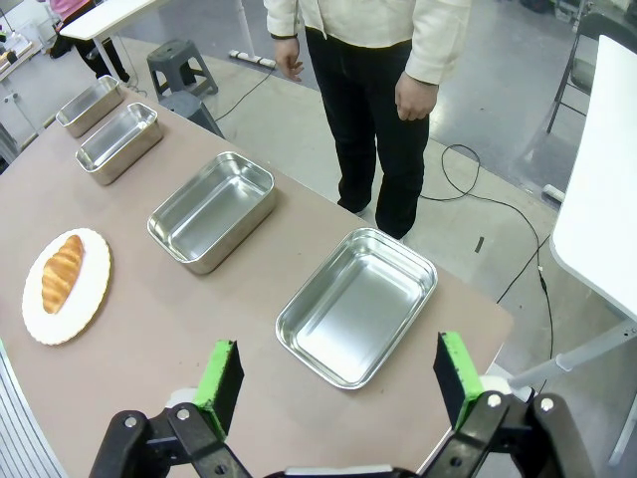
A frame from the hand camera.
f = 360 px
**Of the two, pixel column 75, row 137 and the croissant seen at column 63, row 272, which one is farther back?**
Pixel column 75, row 137

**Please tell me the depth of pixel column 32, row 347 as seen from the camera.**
Approximately 47.2 cm

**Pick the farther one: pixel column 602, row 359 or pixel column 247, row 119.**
Pixel column 247, row 119

